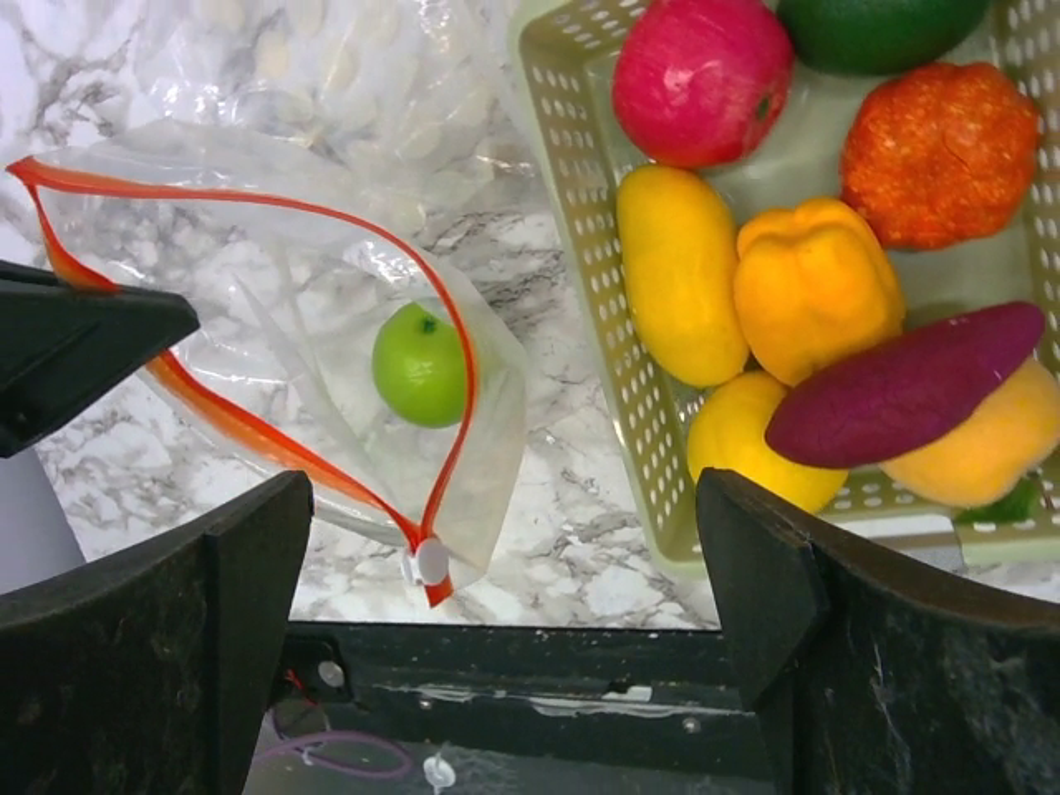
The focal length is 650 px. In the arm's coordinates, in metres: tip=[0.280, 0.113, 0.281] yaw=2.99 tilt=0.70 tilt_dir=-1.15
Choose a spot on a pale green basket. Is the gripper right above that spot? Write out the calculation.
Pale green basket: at (563, 216)
Where the gripper would land: (683, 324)
Error right in the picture ≈ -0.056 m
Error up in the picture ≈ 0.053 m
Picture right, in the arm's axes = (cos(yaw), sin(yaw)) = (cos(2.99), sin(2.99)) = (-0.989, 0.151)
Picture up, in the arm's axes = (-sin(yaw), cos(yaw)) = (-0.151, -0.989)
Move = error right × picture right + error up × picture up = -0.056 × (-0.989, 0.151) + 0.053 × (-0.151, -0.989) = (0.047, -0.061) m
Target = tip + move = (0.280, 0.113) + (0.047, -0.061) = (0.327, 0.052) m
Length of the move = √(0.047² + (-0.061)²) = 0.077 m
Lined up (within 0.02 m)? 0.077 ≥ 0.02, so no
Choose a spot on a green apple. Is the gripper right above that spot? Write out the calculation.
Green apple: at (416, 365)
Where the gripper would land: (683, 324)
Error right in the picture ≈ -0.156 m
Error up in the picture ≈ -0.035 m
Picture right, in the arm's axes = (cos(yaw), sin(yaw)) = (cos(2.99), sin(2.99)) = (-0.989, 0.151)
Picture up, in the arm's axes = (-sin(yaw), cos(yaw)) = (-0.151, -0.989)
Move = error right × picture right + error up × picture up = -0.156 × (-0.989, 0.151) + (-0.035) × (-0.151, -0.989) = (0.160, 0.011) m
Target = tip + move = (0.280, 0.113) + (0.160, 0.011) = (0.440, 0.124) m
Length of the move = √(0.160² + 0.011²) = 0.160 m
Lined up (within 0.02 m)? 0.160 ≥ 0.02, so no
